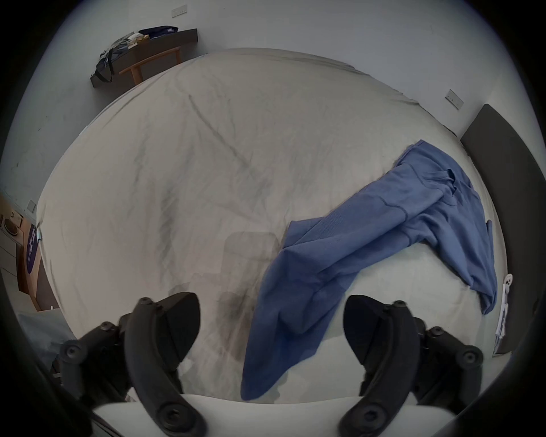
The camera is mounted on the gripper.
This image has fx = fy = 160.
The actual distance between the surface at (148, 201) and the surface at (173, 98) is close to 300 mm.
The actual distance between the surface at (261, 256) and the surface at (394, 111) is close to 609 mm.
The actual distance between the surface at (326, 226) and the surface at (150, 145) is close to 274 mm.
